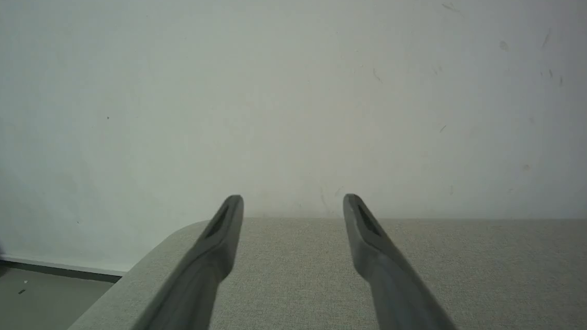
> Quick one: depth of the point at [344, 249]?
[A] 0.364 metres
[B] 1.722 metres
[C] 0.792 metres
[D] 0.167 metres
[A]
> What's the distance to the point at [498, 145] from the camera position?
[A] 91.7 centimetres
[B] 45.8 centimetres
[B]
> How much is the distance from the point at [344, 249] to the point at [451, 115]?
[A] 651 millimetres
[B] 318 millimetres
[B]
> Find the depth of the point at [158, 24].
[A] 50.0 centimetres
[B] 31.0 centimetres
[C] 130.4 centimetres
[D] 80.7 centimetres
[A]
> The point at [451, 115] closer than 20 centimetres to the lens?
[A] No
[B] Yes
[A]
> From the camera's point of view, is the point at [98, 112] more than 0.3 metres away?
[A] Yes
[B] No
[A]
